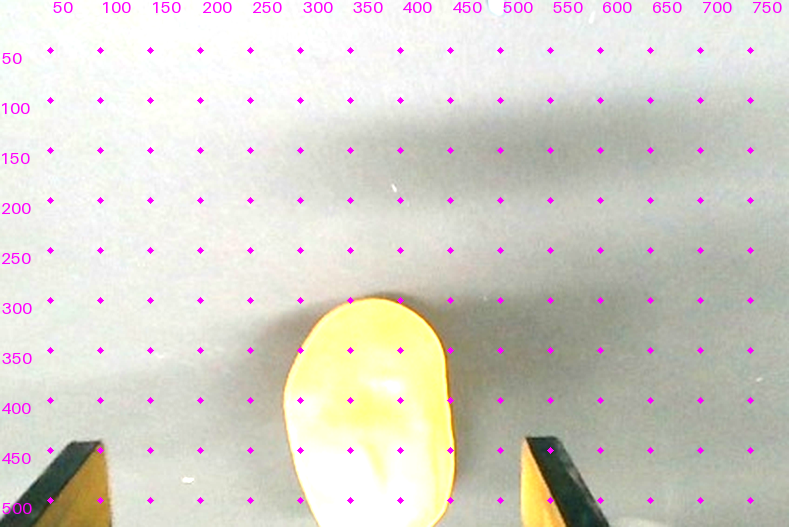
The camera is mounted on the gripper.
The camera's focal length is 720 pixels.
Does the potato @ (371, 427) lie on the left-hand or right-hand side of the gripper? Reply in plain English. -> For the potato @ (371, 427), it's right.
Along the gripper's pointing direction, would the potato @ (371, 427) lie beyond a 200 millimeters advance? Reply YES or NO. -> NO
